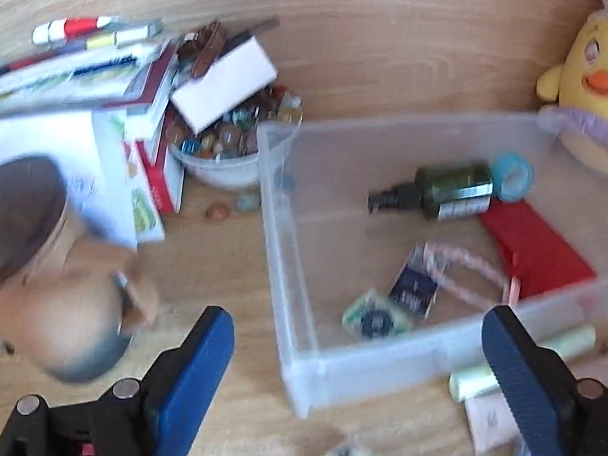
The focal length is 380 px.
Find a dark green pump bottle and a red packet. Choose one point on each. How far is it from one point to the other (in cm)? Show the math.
Dark green pump bottle: pixel (449, 189), depth ≈ 26.9 cm
Red packet: pixel (535, 253), depth ≈ 25.2 cm
Offset in the image plane ≈ 7.7 cm
Depth offset = 26.9 - 25.2 = 1.7 cm
Straight-line distance = sqrt(offset in the image plane^2 + depth offset^2) = sqrt(7.7^2 + 1.7^2) = 7.9 cm
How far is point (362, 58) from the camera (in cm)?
33.8
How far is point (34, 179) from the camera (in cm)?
14.0
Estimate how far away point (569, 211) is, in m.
0.30
